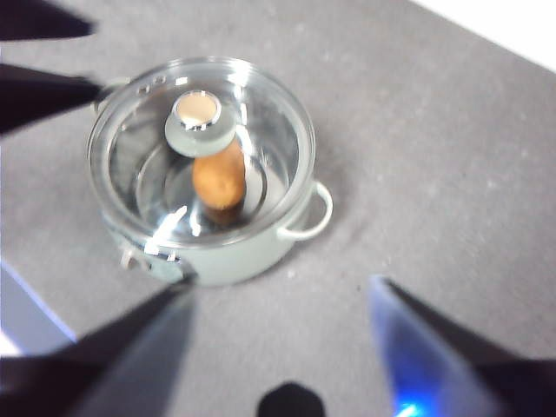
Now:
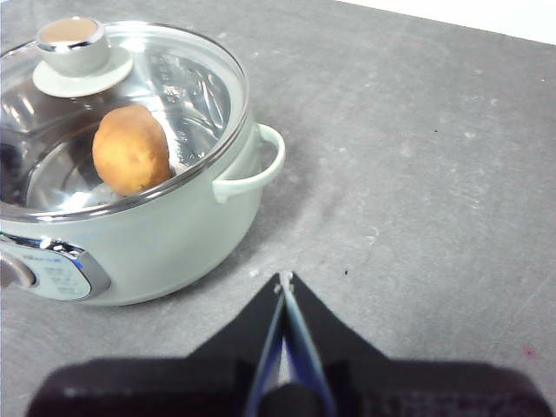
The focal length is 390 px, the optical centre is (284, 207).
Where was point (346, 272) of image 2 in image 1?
[358, 288]
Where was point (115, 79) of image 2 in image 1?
[222, 145]
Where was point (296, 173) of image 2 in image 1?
[337, 193]
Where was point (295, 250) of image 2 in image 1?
[324, 262]
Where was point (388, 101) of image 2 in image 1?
[432, 134]
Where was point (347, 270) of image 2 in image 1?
[359, 287]
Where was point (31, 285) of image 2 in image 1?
[147, 269]
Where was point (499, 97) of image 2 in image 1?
[531, 150]
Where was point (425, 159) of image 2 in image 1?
[446, 201]
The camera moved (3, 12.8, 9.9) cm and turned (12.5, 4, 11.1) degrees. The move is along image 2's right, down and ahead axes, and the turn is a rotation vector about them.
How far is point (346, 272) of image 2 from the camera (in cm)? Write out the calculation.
In image 1: (358, 288)
Lens distortion: small
Without the rotation = (358, 288) rotated by (-12.5, -4, -11.1) degrees = (358, 366)
Parallax in y = 366 - 272 = 94 px
Pixels from centre = 366 - 207 = 159 px
Depth = (focal length * move down - pixels from centre * move ahead) / parallax = (390 * 12.8 - 159 * 9.9) / 94 = (4992 - 1574.1) / 94 = 3417.9 / 94 = 36.4 cm
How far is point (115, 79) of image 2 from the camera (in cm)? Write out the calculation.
In image 1: (222, 145)
Lens distortion: small
Without the rotation = (222, 145) rotated by (-12.5, -4, -11.1) degrees = (192, 246)
Parallax in y = 246 - 79 = 167 px
Pixels from centre = 246 - 207 = 39 px
Depth = (focal length * move down - pixels from centre * move ahead) / parallax = (390 * 12.8 - 39 * 9.9) / 167 = (4992 - 386.1) / 167 = 4605.9 / 167 = 27.6 cm
